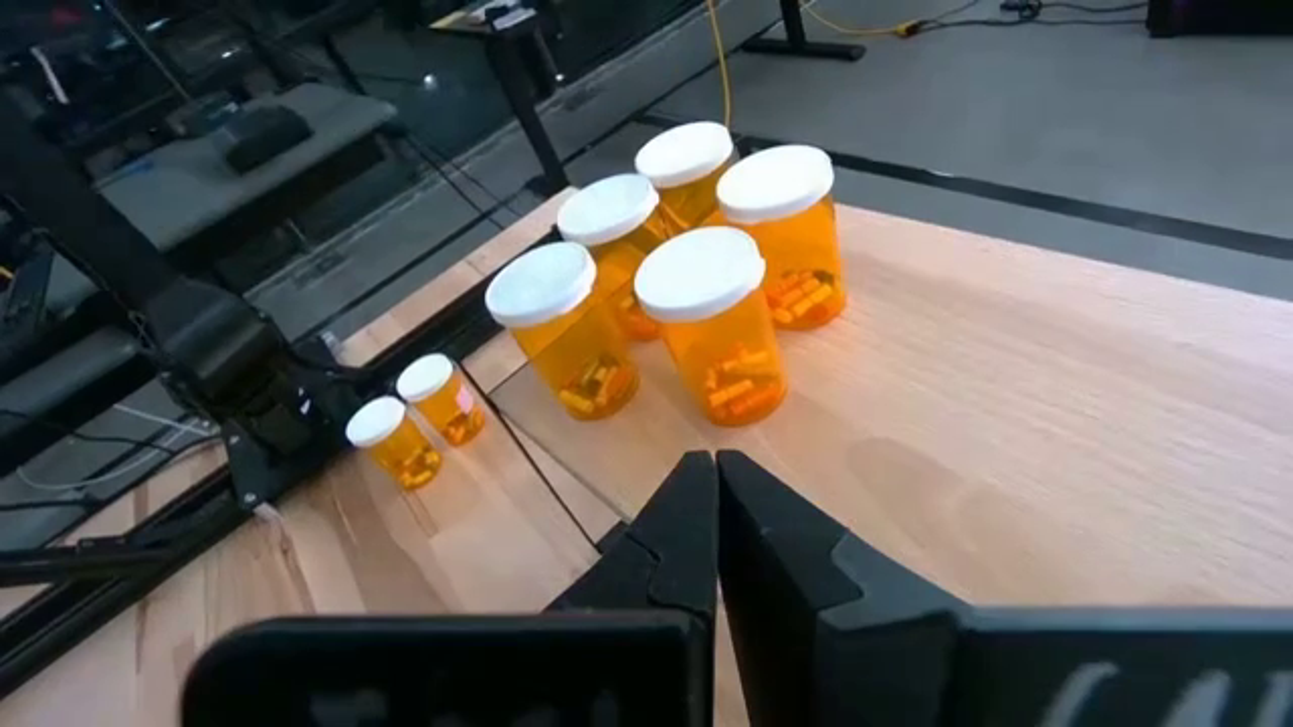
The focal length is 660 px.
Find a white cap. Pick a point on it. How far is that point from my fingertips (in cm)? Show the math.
Where the fingertips would meet: pixel (722, 474), depth ≈ 10.9 cm
White cap: pixel (778, 180), depth ≈ 25.4 cm
Ahead = object depth - fingertip depth = 25.4 - 10.9 = 14.5 cm
Right of the fingertips ≈ 3.6 cm
Down from the fingertips ≈ -8.9 cm
Distance = √(ahead² + right² + down²) = √(14.5² + 3.6² + (-8.9)²) = 17.4 cm
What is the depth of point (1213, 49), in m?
2.059
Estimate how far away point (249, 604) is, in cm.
48.9
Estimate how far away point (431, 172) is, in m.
3.580
